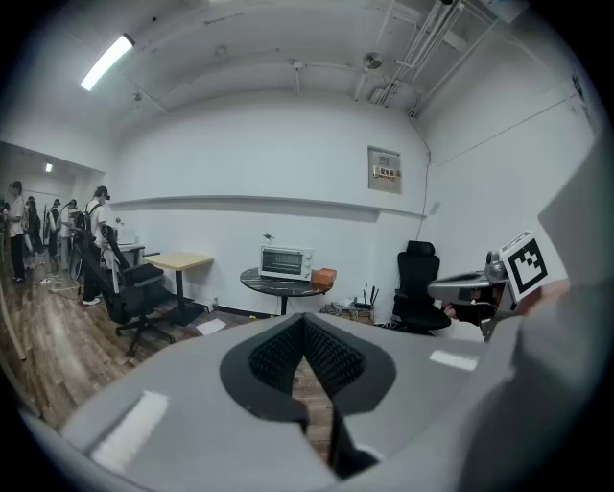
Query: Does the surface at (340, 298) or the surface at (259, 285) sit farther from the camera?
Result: the surface at (340, 298)
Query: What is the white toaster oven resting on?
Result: The white toaster oven is on a dark round table.
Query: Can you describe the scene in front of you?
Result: You are in a white-walled room with a dark wood-look floor and pipes along the ceiling. A toaster oven sits on a round table near the far wall, with black office chairs to either side. Some people are standing on the left, and a black-and-white square marker is visible on the right.
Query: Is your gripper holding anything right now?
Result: No, there is nothing between your gripper's dark jaws.
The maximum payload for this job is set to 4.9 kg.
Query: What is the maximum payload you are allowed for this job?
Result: 4.9 kg
